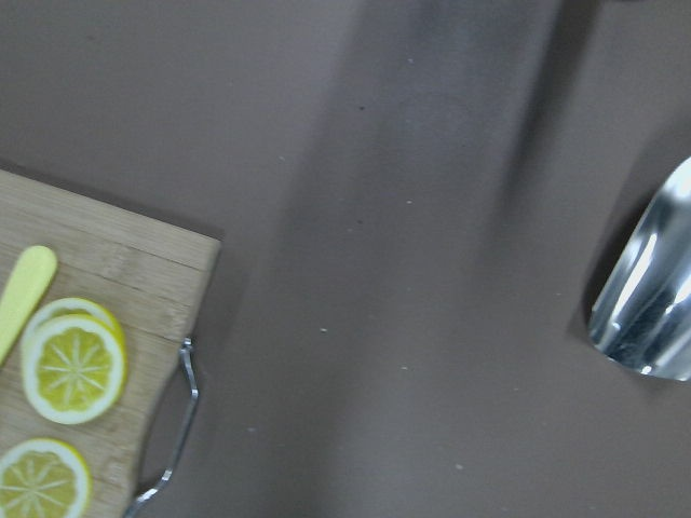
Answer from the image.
Depth of the spot at pixel (431, 473) from the viewer?
Answer: 30.0cm
How far is the spot at pixel (258, 353) from where the picture was taken?
Answer: 30.9cm
does the camera sit more than 43cm from the spot at pixel (173, 373)
Answer: No
Tell me the distance from the viewpoint to the spot at pixel (454, 353).
Answer: 30.5cm
The spot at pixel (566, 329) is how far from the camera?
Answer: 30.4cm
Report the depth value at the spot at pixel (574, 188).
Answer: 30.9cm
what depth is the spot at pixel (244, 493) at
Answer: 30.3cm
